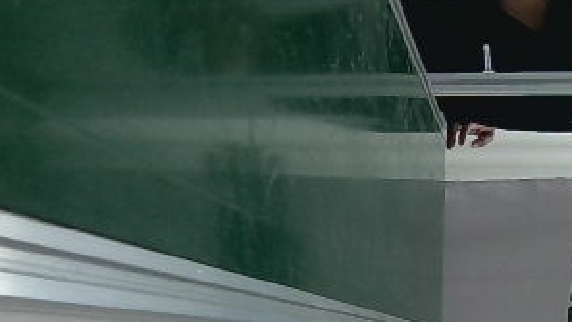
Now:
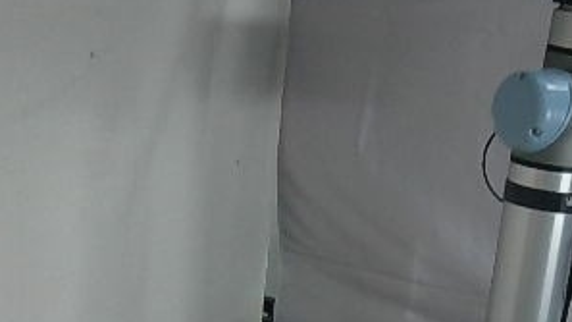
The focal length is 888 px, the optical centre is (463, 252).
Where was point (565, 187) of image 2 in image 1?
out of view
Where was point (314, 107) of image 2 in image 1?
out of view
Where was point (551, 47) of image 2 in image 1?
out of view
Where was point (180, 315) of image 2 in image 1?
out of view
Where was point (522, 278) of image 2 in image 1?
out of view
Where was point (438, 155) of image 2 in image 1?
out of view
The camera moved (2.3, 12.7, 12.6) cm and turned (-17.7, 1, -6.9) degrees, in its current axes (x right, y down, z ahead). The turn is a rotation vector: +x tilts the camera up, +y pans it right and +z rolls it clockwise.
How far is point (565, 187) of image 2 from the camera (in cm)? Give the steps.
Match in image 1: out of view, so can't triangulate
Depth by eye ≈ 83.7 cm
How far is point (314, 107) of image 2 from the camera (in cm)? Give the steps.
Match in image 1: out of view, so can't triangulate
Depth by eye ≈ 134.7 cm
